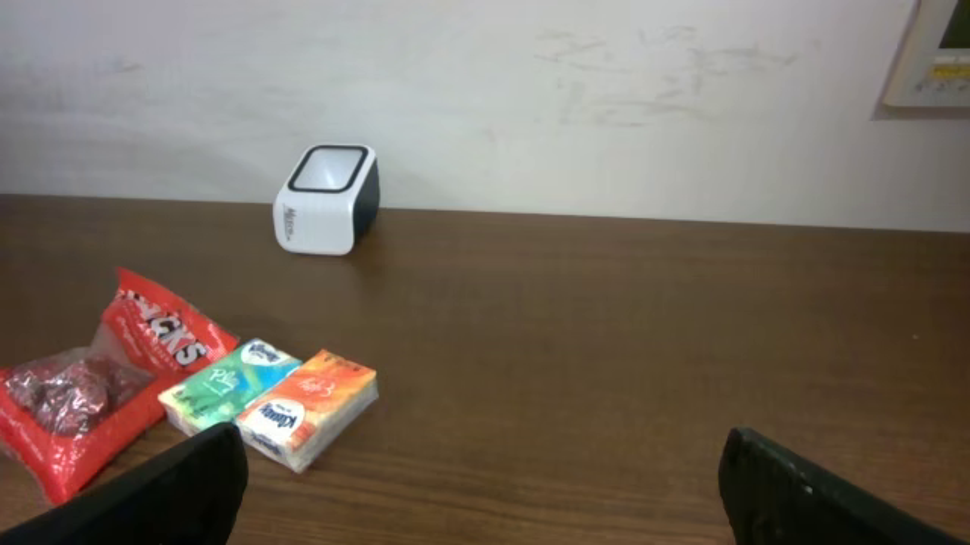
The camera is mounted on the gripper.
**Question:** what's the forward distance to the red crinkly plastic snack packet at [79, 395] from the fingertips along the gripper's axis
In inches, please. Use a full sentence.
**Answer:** Ignoring sideways offset, the red crinkly plastic snack packet at [79, 395] is ahead of the fingertips along the tool axis by 6.2 inches.

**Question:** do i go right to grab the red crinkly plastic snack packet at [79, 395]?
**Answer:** Nope

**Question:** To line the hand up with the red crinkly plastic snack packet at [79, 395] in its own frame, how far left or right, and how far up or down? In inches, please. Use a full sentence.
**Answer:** To line the gripper up with the red crinkly plastic snack packet at [79, 395] in its own frame, it should move 9.4 inches left and 4.6 inches down.

